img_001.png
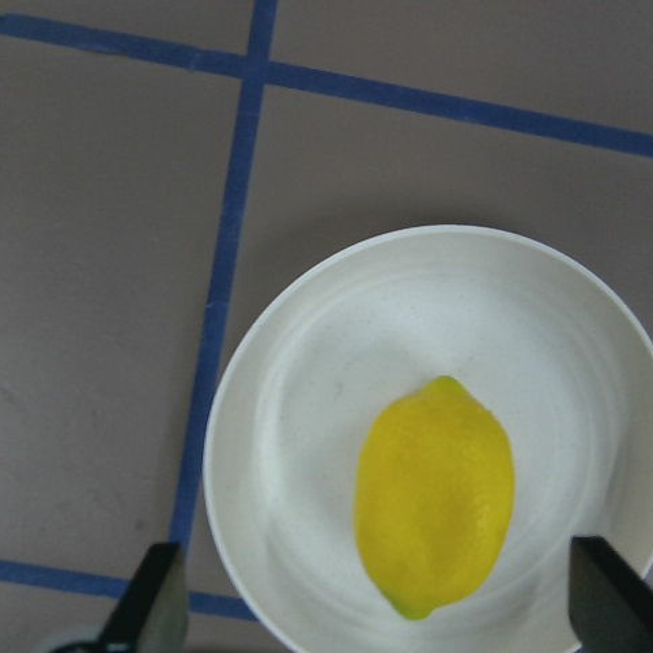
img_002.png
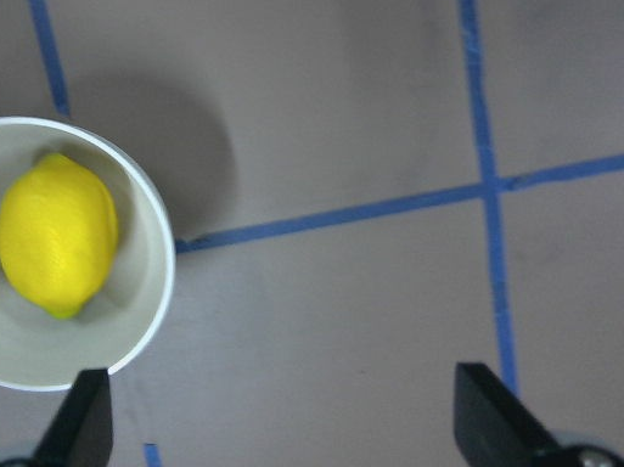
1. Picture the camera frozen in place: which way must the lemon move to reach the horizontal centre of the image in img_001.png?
left
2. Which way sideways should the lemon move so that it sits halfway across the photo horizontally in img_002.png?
right
